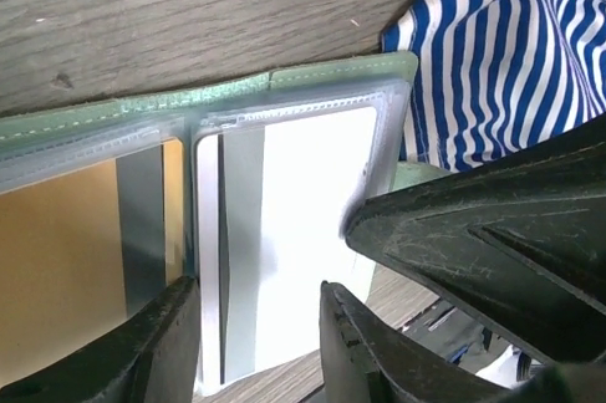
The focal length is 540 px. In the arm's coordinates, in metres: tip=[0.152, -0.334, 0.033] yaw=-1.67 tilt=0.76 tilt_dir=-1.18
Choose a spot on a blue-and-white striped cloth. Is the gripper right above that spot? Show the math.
Blue-and-white striped cloth: at (554, 21)
Spot straight below the gripper: (225, 265)
Error right in the image ≈ 0.142 m
Error up in the image ≈ 0.055 m
Image right, in the arm's axes = (cos(yaw), sin(yaw)) = (cos(-1.67), sin(-1.67)) = (-0.099, -0.995)
Image up, in the arm's axes = (-sin(yaw), cos(yaw)) = (0.995, -0.099)
Move = error right × image right + error up × image up = 0.142 × (-0.099, -0.995) + 0.055 × (0.995, -0.099) = (0.041, -0.147) m
Goal = tip + move = (0.152, -0.334) + (0.041, -0.147) = (0.193, -0.481) m
Length of the move = √(0.041² + (-0.147)²) = 0.153 m
Lined up (within 0.02 m)? 0.153 ≥ 0.02, so no
